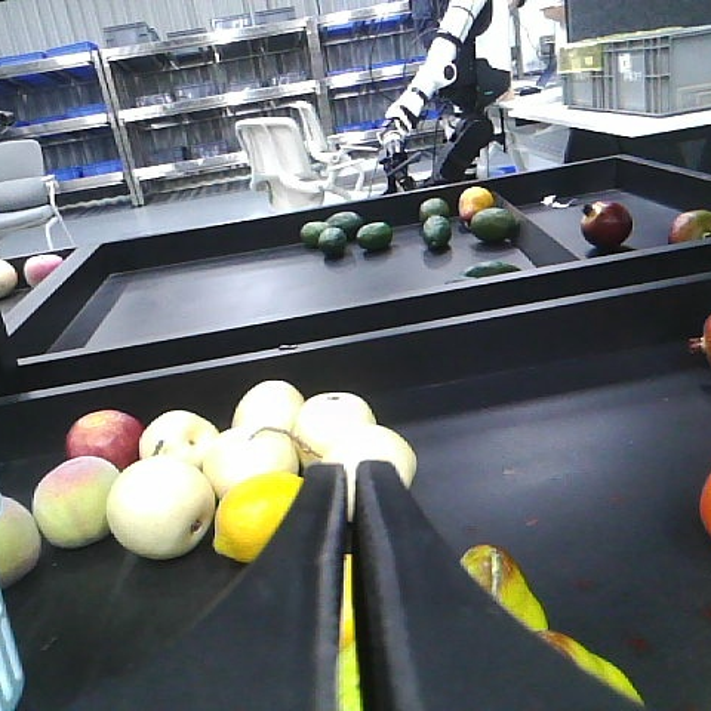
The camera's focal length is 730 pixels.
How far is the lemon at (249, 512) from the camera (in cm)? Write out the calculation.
Actual span ≈ 7.6 cm
Opposite edges: (224, 555), (274, 471)
Span in the image = √((274 - 224)² + (555 - 471)²) = 98 px
Depth = focal length · actual span / span in the image = 730 · 7.6 / 98 = 56.6 cm
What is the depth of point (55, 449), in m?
0.846
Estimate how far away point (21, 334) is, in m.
1.079
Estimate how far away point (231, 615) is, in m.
0.074
